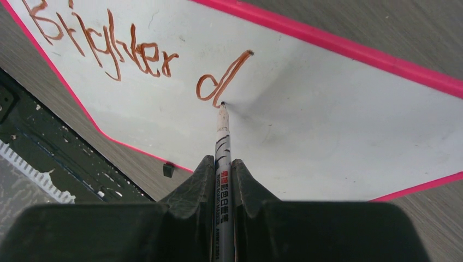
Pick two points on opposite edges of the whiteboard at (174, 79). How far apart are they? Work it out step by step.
True size ≈ 33.0 cm
Opposite edges: (25, 26), (445, 176)
Size in pixels = √((445 − 25)² + (176 − 26)²) = 446 px
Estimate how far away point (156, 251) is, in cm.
3.9
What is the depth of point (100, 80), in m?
0.218
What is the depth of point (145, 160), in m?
0.390
